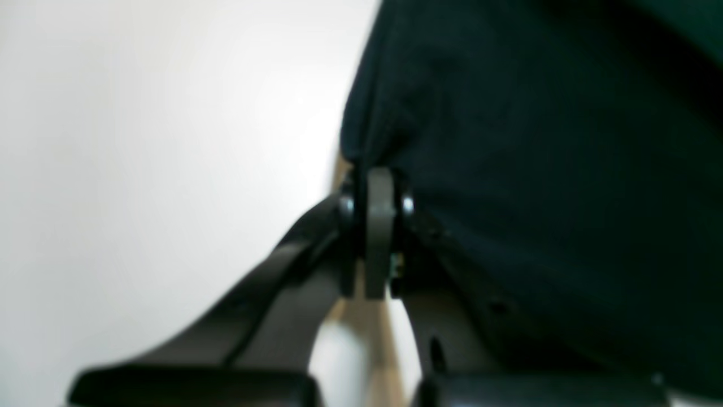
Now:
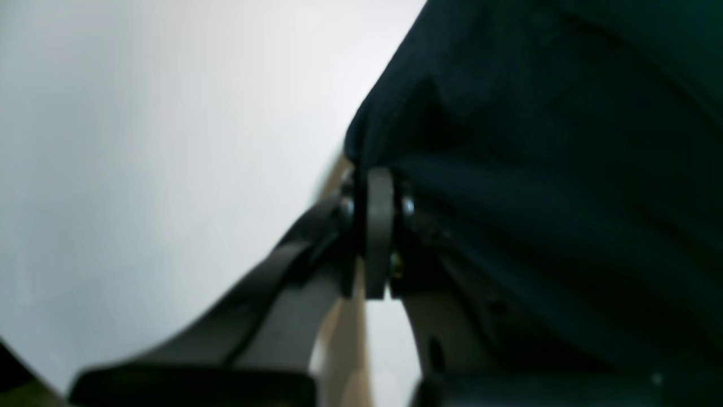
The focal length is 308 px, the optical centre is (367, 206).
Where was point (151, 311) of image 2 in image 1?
out of view
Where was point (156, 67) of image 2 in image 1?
out of view
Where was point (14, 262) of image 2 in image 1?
out of view
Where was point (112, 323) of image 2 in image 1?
out of view
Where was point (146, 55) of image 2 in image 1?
out of view
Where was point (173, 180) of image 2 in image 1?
out of view
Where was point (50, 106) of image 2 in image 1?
out of view
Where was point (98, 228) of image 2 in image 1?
out of view
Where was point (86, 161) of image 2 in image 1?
out of view
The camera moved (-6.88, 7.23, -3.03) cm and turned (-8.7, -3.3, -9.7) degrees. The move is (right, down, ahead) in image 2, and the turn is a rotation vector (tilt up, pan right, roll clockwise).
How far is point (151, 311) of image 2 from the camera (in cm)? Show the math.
Match in image 1: out of view, so can't triangulate
Depth ≈ 14.3 cm
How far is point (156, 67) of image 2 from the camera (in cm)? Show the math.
Match in image 1: out of view, so can't triangulate
Depth ≈ 15.0 cm
